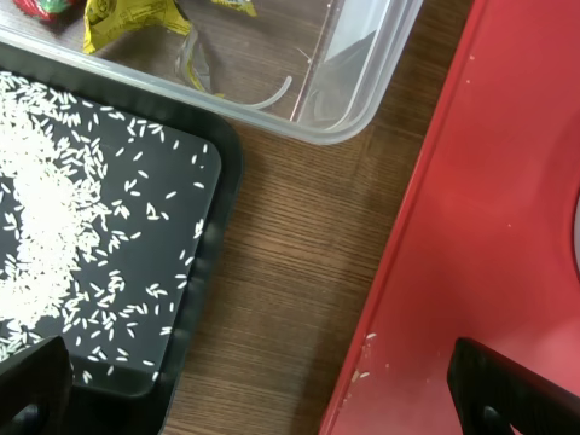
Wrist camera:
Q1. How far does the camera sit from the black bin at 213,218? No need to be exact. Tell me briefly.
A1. Close to 228 millimeters.

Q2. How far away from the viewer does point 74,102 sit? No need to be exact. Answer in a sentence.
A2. I'd estimate 207 millimeters.

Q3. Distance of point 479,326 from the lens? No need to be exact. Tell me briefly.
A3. Approximately 273 millimeters.

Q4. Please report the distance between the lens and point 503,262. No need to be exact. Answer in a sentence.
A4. I'd estimate 271 millimeters.

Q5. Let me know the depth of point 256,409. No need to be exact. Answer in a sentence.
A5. It's roughly 251 millimeters from the lens.

